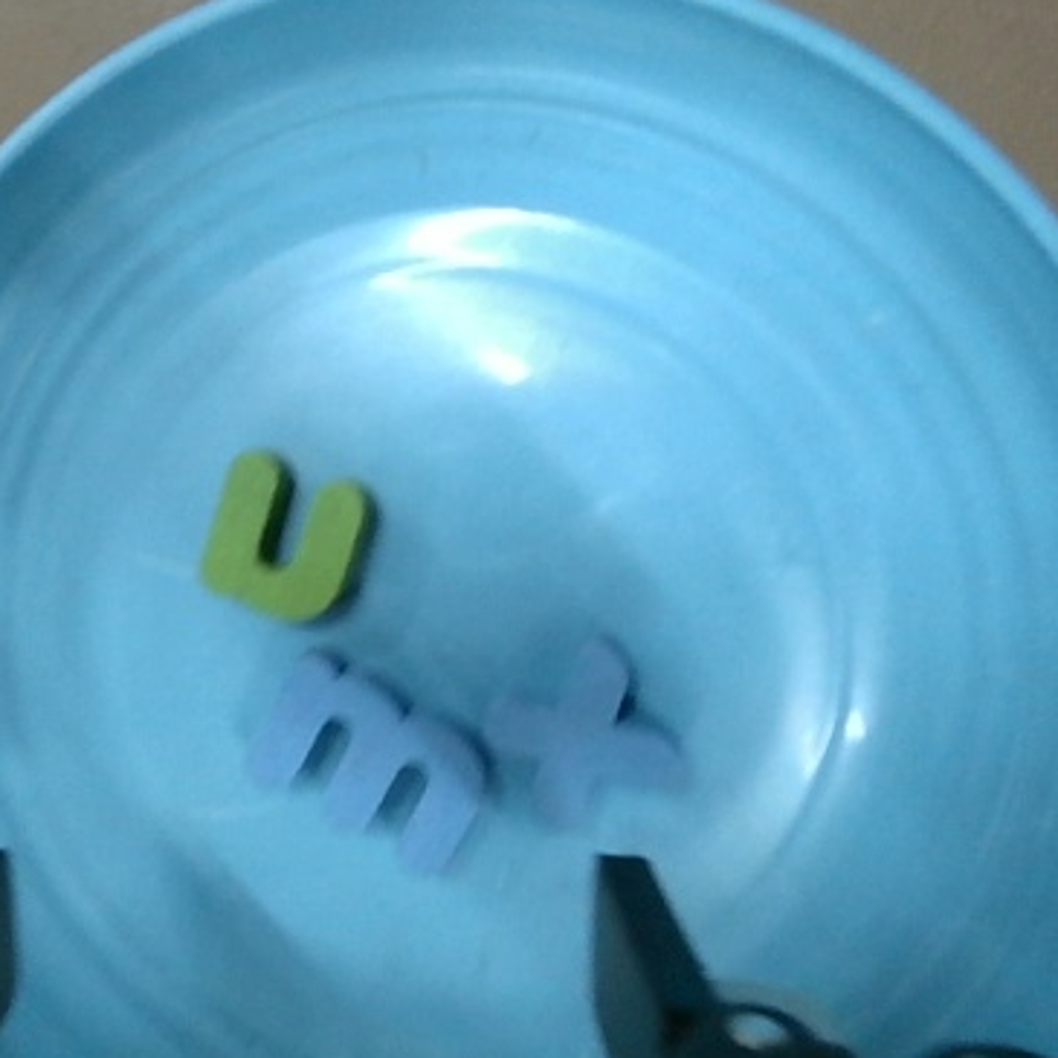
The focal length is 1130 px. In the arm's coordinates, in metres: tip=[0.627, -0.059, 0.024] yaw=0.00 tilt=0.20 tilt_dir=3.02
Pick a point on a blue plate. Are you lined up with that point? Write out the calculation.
Blue plate: pixel (700, 360)
Going straight down, the gripper lands at: (336, 870)
Gap right in the image: about 0.058 m
Gap up in the image: about 0.082 m
Image right, in the arm's axes = (cos(yaw), sin(yaw)) = (cos(0.00), sin(0.00)) = (1.000, 0.000)
Image up, in the arm's axes = (-sin(yaw), cos(yaw)) = (0.000, 1.000)
Move = gap right * image right + gap up * image up = 0.058 * (1.000, 0.000) + 0.082 * (0.000, 1.000) = (0.058, 0.082) m
Target = tip + move = (0.627, -0.059) + (0.058, 0.082) = (0.685, 0.023) m
Length of the move = sqrt(0.058^2 + 0.082^2) = 0.100 m
Lined up (within 0.02 m)? 0.100 >= 0.02, so no
